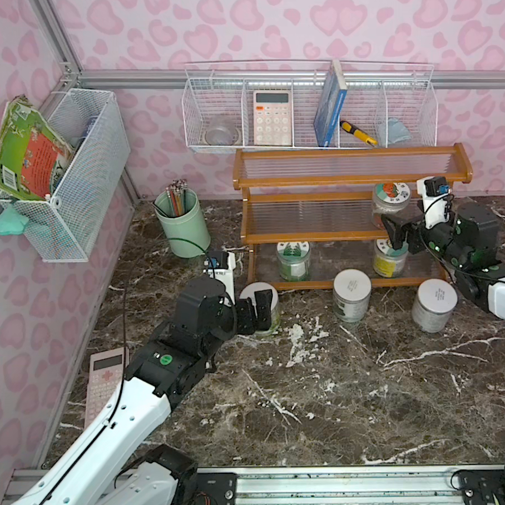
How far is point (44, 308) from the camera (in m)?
0.891
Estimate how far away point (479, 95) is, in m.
1.028
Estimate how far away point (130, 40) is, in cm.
91.9
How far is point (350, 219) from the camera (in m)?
1.129
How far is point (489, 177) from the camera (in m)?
1.230
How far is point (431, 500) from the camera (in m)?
0.748
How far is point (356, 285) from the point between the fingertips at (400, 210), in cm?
19.1
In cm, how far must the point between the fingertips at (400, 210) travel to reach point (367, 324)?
28.5
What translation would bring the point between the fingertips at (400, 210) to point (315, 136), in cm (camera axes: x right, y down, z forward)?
-17.7, -18.7, 13.9
